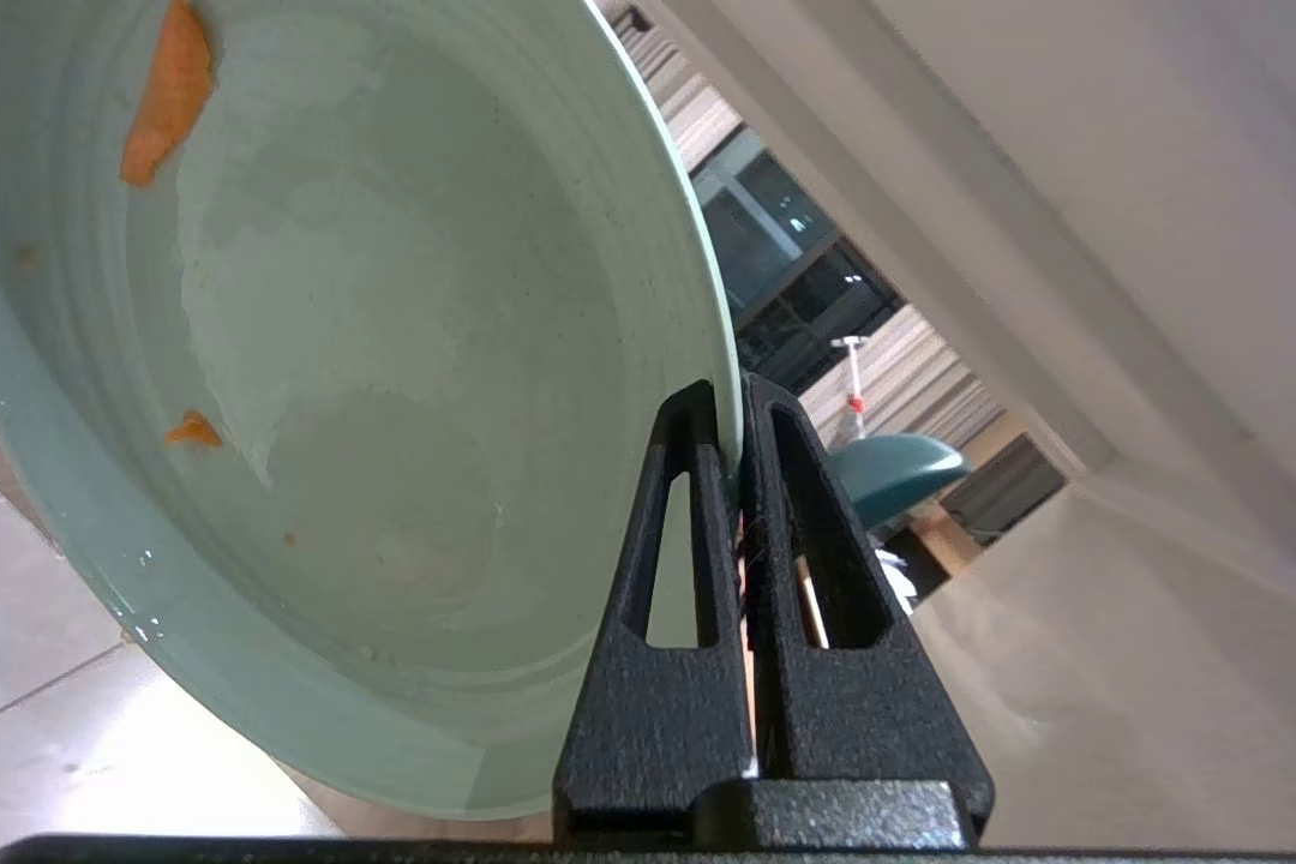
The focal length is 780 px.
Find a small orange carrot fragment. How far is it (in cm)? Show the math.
Location: (180, 82)
Edges: (144, 88), (203, 106)
Span in pixels = √((203 − 144)² + (106 − 88)²) = 62 px
Actual span ≈ 1.3 cm
Depth = focal length × actual span / span in pixels = 780 × 1.3 / 62 = 16.4 cm
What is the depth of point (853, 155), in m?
0.50
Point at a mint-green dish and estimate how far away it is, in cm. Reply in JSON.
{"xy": [400, 280], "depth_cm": 18.0}
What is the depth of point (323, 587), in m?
0.22
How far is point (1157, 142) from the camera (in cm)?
24.6
